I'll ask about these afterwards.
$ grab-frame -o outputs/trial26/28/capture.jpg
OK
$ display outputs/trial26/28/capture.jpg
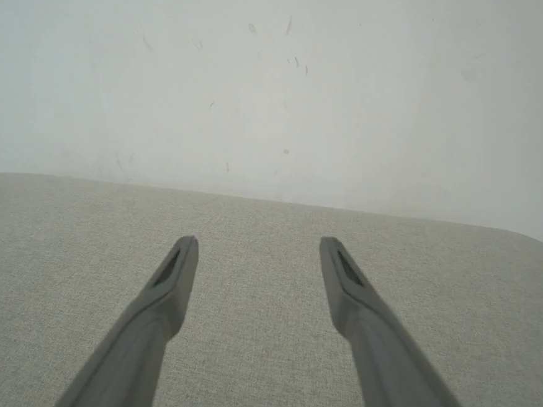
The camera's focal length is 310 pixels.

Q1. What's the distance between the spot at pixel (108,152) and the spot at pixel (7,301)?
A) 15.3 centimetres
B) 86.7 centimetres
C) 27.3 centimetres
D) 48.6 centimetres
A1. D

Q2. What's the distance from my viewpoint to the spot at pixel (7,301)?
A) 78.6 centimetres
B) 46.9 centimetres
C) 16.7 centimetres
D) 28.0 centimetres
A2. D

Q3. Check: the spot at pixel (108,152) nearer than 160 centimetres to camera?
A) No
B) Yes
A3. B

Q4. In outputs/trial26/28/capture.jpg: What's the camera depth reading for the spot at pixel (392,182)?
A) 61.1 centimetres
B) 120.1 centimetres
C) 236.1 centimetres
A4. A

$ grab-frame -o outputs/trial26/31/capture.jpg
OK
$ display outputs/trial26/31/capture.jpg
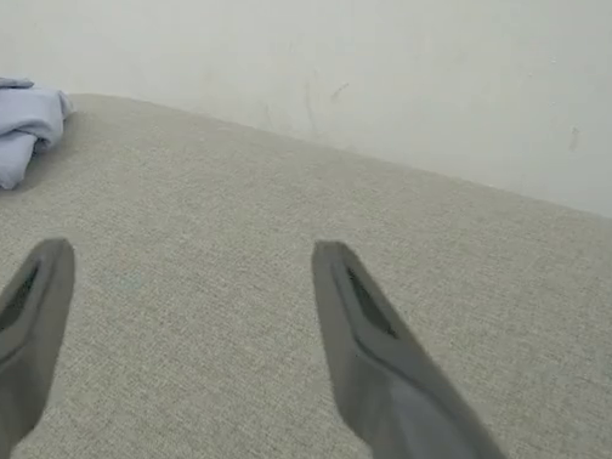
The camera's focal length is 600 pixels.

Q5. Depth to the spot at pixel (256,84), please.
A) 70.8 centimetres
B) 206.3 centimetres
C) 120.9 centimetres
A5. A

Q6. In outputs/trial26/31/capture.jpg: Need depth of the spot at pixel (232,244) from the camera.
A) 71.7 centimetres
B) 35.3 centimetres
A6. B

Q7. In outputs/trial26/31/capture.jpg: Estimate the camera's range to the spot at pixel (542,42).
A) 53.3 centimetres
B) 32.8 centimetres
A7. A

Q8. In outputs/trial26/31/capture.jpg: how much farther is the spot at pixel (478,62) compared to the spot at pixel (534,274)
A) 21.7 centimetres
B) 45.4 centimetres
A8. A

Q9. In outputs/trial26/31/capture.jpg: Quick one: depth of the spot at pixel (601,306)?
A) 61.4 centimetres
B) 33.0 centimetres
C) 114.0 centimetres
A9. B

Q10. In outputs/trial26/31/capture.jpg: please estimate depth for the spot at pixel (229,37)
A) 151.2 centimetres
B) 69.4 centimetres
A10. B

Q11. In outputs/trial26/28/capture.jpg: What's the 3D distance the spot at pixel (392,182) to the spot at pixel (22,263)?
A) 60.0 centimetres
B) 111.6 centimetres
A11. A

